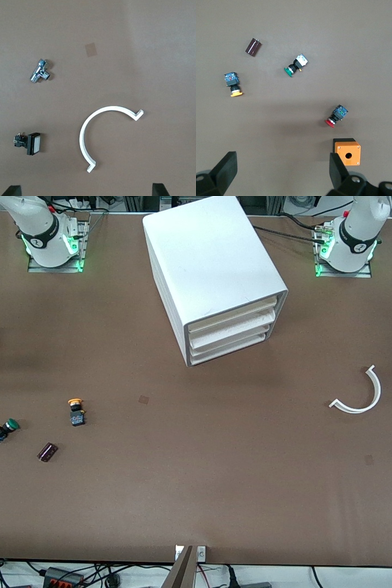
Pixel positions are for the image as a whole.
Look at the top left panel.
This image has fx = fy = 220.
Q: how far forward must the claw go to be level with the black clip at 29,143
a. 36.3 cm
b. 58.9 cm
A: a
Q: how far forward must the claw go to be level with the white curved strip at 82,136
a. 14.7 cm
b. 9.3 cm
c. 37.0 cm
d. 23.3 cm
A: c
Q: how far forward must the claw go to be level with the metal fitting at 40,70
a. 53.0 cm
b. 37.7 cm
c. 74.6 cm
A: b
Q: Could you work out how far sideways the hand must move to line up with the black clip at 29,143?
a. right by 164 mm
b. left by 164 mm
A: b
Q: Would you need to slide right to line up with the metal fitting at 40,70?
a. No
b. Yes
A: a
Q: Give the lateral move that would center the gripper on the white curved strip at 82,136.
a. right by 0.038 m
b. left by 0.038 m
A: b
